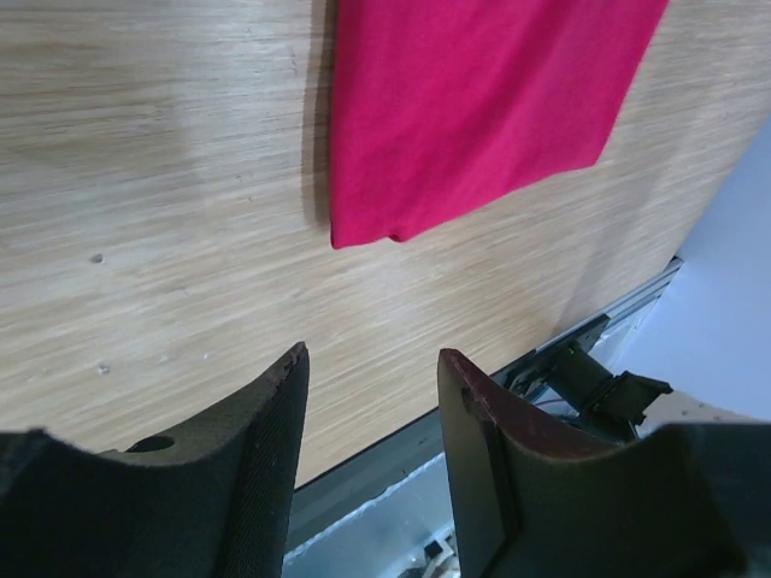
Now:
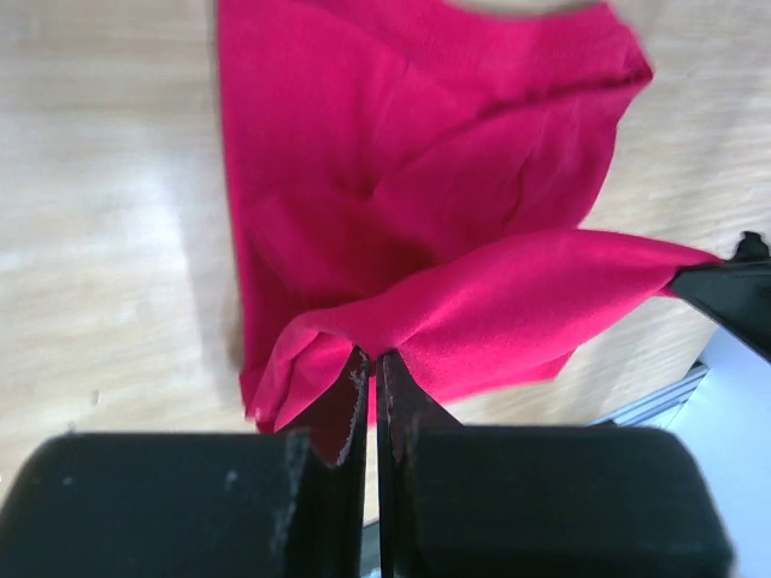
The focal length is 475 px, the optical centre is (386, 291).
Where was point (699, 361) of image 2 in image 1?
[676, 255]
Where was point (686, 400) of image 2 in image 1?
[660, 295]
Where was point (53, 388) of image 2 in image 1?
[35, 243]
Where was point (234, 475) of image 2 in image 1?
on the gripper
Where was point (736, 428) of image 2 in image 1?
[708, 315]
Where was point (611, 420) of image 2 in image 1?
[603, 316]
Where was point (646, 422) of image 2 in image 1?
[628, 317]
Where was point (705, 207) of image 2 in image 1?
[730, 62]
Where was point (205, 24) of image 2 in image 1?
out of view
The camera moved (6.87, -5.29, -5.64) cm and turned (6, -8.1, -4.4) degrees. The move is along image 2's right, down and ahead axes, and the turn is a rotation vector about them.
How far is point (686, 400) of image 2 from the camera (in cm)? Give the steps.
In image 1: (660, 295)
Lens distortion: small
With the camera's turn undone = (660, 295) rotated by (-6, 8.1, 4.4) degrees = (758, 374)
Disparity in x = 758 - 686 = 72 px
Pixels from centre = 758 - 386 = 372 px
Depth = (focal length · move right - pixels from centre · move ahead) / disparity = (475 · 6.87 - 372 · (-5.64)) / 72 = (3263.25 - (-2098.08)) / 72 = 5361.33 / 72 = 74.5 cm
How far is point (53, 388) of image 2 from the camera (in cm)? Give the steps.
In image 1: (35, 243)
Lens distortion: small
With the camera's turn undone = (35, 243) rotated by (-6, 8.1, 4.4) degrees = (134, 273)
Disparity in y = 273 - 388 = -115 px
Pixels from centre = 273 - 291 = -18 px
Depth = (focal length · move down - pixels from centre · move ahead) / disparity = (475 · (-5.29) - (-18) · (-5.64)) / (-115) = (-2512.75 - 101.52) / (-115) = -2614.27 / (-115) = 22.7 cm
